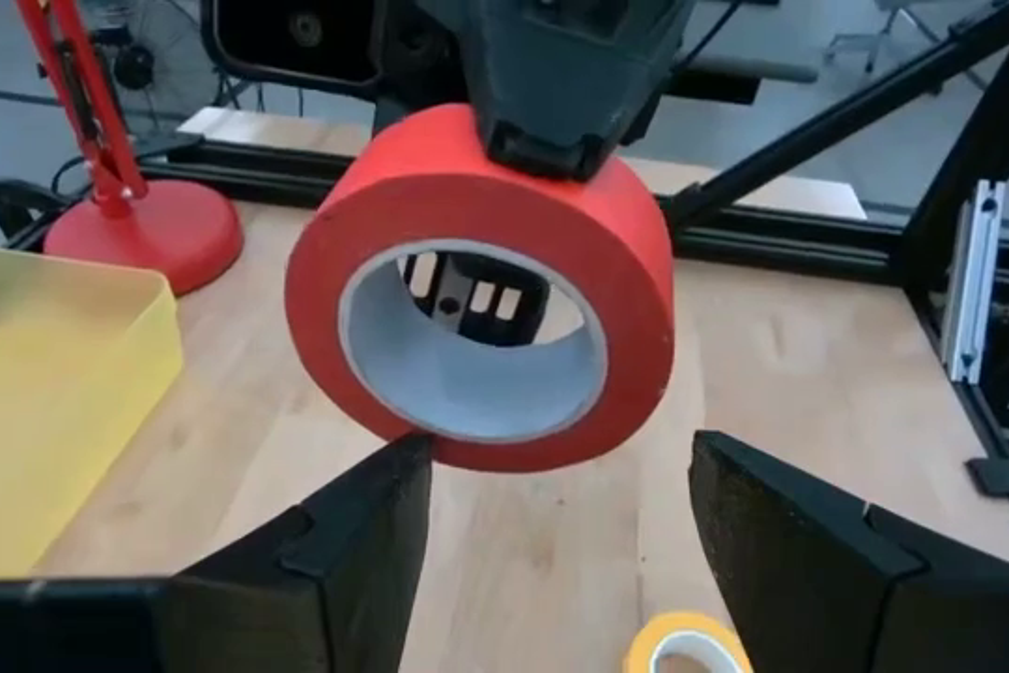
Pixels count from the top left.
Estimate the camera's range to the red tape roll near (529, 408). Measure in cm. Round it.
11 centimeters.

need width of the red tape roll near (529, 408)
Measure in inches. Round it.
2 inches.

